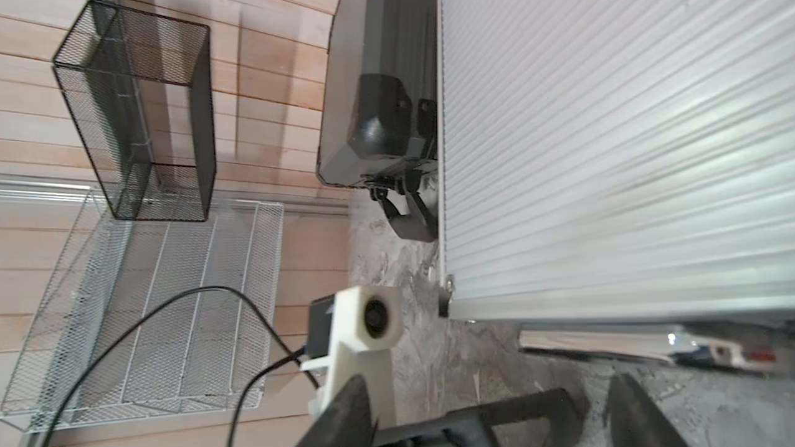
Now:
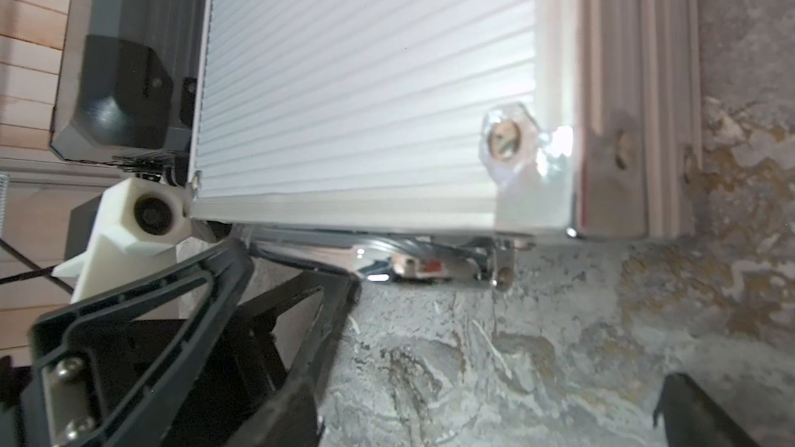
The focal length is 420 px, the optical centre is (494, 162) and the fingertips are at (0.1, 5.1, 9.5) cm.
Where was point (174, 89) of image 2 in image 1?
[412, 108]
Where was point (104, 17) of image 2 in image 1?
[370, 61]
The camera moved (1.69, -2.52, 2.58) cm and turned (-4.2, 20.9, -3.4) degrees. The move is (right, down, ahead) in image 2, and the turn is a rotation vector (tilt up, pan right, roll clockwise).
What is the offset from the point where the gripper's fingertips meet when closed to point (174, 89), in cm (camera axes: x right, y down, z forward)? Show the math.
In image 1: (412, 108)
Lens distortion: small
Without the rotation = (412, 108) rotated by (4.2, -20.9, 3.4) degrees = (235, 54)
Shift in x = 235 - 174 = 61 px
Pixels from centre = 235 - 494 = -259 px
Depth = (focal length · move right - pixels from centre · move ahead) / shift = (420 · 1.69 - (-259) · 2.58) / 61 = (709.8 - (-668.22)) / 61 = 1378.02 / 61 = 22.6 cm
Right of the camera ≈ -17.3 cm
Down from the camera ≈ -3.7 cm
From the fingertips = (right, down, depth) - fingertips = (-17.3, -3.7, 22.6) - (0.1, 5.1, 9.5) = (-17.4, -8.8, 13.1) cm
Would closing now pinch that exact spot? no
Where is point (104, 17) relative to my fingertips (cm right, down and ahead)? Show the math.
In image 1: (370, 61)
Lens distortion: small
Without the rotation = (370, 61) rotated by (4.2, -20.9, 3.4) degrees = (177, -11)
Shift in x = 177 - 104 = 73 px
Pixels from centre = 177 - 494 = -317 px
Depth = (focal length · move right - pixels from centre · move ahead) / shift = (420 · 1.69 - (-317) · 2.58) / 73 = (709.8 - (-817.86)) / 73 = 1527.66 / 73 = 20.9 cm
Right of the camera ≈ -19.5 cm
Down from the camera ≈ -6.8 cm
From the fingertips = (right, down, depth) - fingertips = (-19.5, -6.8, 20.9) - (0.1, 5.1, 9.5) = (-19.6, -11.9, 11.4) cm
Would closing now pinch that exact spot? no
